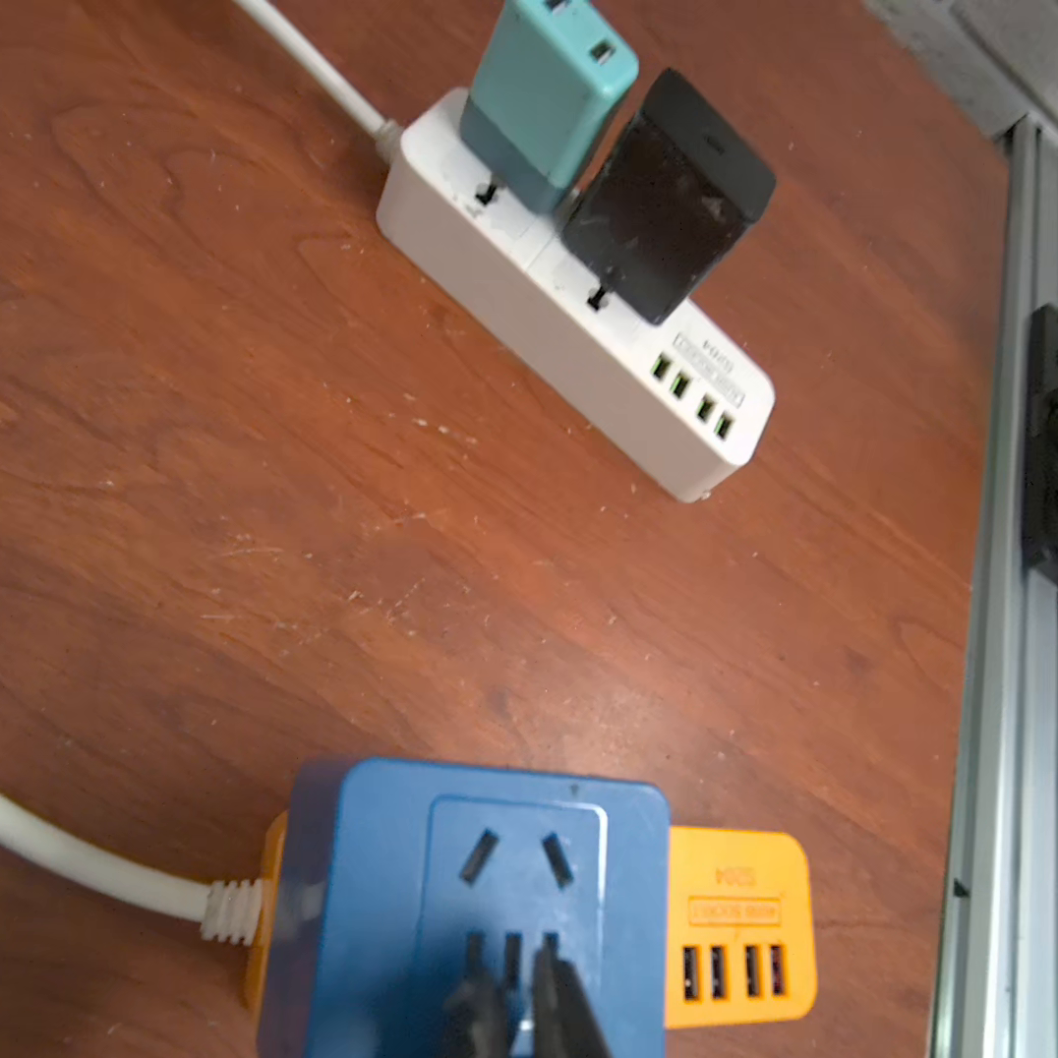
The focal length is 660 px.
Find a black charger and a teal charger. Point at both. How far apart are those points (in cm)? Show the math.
Black charger: pixel (667, 194), depth ≈ 19.9 cm
Teal charger: pixel (542, 92), depth ≈ 19.6 cm
Offset across the image ≈ 4.6 cm
Depth offset = 19.9 - 19.6 = 0.3 cm
Distance = √(offset across the image² + depth offset²) = √(4.6² + 0.3²) = 4.6 cm
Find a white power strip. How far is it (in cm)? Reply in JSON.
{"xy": [575, 325], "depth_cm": 22.1}
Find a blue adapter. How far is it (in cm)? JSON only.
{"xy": [379, 920], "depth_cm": 8.5}
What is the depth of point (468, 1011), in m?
0.08
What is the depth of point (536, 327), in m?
0.23
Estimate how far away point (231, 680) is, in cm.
17.3
